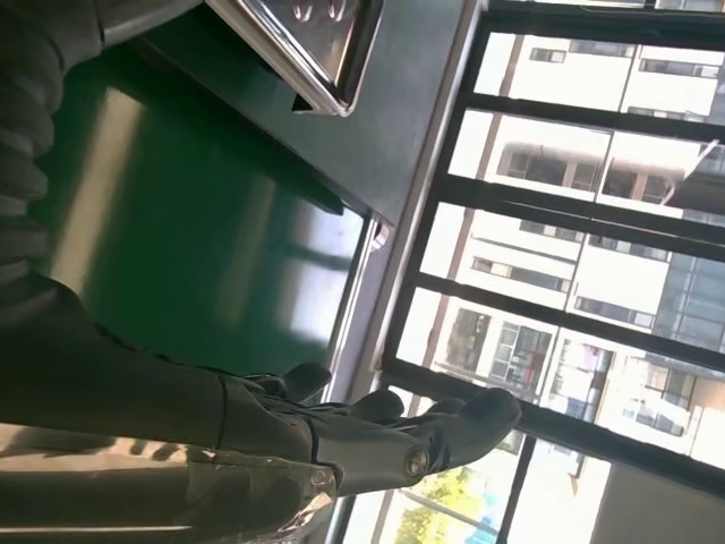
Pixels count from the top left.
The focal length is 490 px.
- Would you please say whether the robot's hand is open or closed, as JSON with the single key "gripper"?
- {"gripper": "open"}
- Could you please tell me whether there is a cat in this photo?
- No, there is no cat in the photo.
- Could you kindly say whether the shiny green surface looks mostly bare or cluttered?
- The shiny green surface looks mostly bare.
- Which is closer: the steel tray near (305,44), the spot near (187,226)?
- The steel tray
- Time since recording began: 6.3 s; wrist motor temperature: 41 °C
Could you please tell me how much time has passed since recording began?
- 6.3 s
